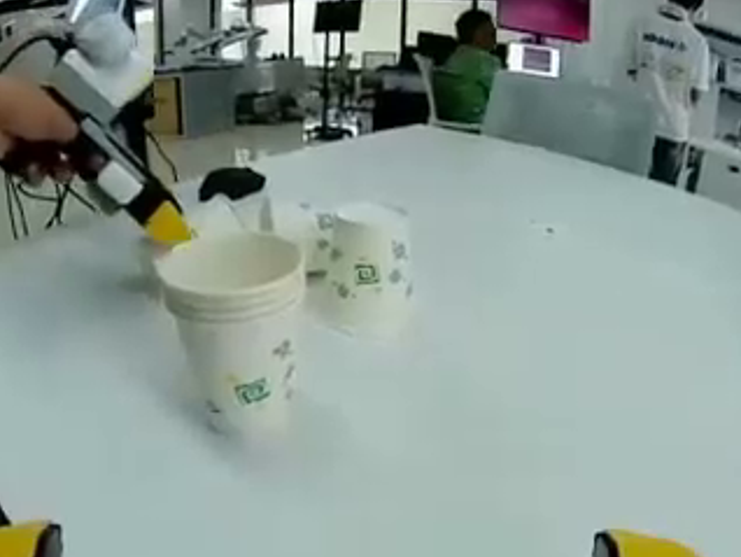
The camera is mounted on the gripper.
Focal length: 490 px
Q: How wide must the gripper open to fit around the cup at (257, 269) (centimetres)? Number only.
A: 5.8
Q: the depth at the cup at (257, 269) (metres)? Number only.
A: 0.263
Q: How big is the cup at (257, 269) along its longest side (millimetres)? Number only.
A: 109
